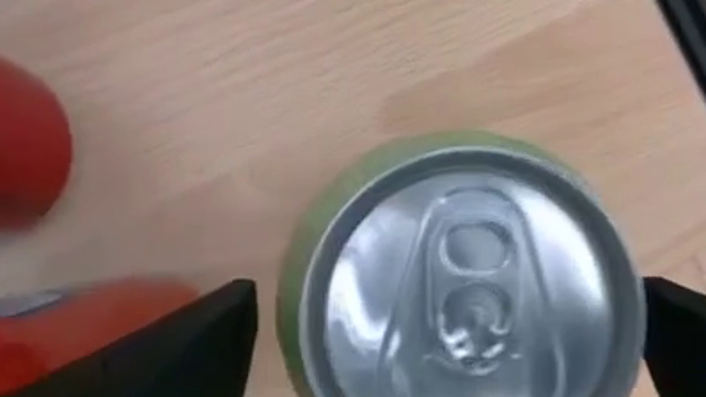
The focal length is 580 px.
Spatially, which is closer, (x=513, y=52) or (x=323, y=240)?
(x=323, y=240)

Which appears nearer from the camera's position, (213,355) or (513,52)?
(213,355)

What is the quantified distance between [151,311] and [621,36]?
194 millimetres

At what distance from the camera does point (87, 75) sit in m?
0.221

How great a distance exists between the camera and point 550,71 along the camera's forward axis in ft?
0.716

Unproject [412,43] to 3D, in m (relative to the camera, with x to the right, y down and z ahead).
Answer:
(0.023, -0.060, 0.220)

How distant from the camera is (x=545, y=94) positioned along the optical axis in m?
0.218

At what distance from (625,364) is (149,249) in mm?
175

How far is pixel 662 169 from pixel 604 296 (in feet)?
0.484

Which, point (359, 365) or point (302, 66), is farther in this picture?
point (302, 66)

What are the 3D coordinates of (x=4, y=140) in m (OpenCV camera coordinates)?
(-0.099, -0.016, 0.172)

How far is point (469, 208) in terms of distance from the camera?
0.090 metres

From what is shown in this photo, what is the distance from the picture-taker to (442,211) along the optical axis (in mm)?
90

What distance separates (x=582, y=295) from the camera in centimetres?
9.1

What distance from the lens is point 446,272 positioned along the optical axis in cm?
8.9

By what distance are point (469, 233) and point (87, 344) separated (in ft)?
0.266

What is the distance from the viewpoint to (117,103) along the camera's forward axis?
0.220m
